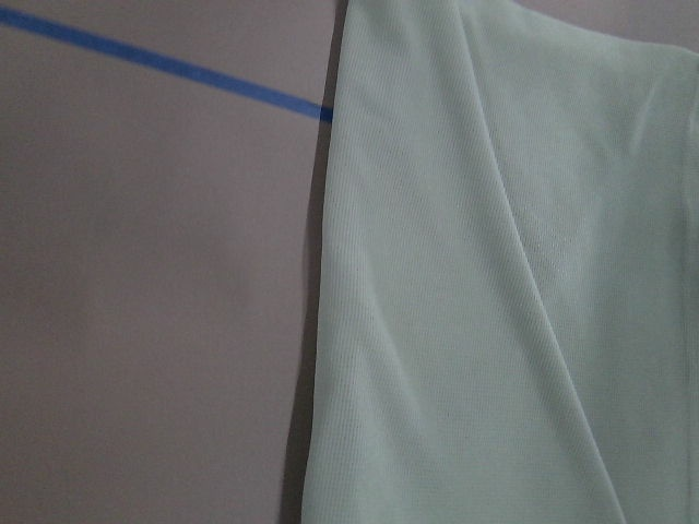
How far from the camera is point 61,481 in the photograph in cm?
23.8

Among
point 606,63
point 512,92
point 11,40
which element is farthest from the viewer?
point 606,63

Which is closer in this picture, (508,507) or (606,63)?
(508,507)

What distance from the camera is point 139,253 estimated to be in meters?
0.261

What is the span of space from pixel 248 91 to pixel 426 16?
0.433 ft

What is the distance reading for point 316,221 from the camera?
295 mm

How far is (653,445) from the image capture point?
355mm

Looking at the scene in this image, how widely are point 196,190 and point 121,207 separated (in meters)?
0.038

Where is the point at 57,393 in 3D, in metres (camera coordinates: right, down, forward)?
(-0.140, 0.061, 0.242)

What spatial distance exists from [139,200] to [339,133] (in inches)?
4.64

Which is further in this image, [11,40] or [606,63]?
[606,63]

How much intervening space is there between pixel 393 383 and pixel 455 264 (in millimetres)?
84

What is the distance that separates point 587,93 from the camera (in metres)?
0.377

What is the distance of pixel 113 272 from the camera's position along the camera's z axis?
25.6cm

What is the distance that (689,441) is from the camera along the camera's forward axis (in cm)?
36.6

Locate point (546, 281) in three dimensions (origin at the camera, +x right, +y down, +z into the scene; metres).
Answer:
(0.132, 0.011, 0.340)

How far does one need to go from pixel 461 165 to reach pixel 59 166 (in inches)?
8.98

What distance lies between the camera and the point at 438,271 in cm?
31.4

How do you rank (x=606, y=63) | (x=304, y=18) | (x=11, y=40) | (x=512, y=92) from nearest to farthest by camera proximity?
(x=11, y=40)
(x=304, y=18)
(x=512, y=92)
(x=606, y=63)

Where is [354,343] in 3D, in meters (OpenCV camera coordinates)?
(0.002, 0.044, 0.287)

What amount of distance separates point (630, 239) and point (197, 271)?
0.304 m

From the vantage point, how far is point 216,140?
28.1 centimetres

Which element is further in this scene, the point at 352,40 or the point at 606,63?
the point at 606,63
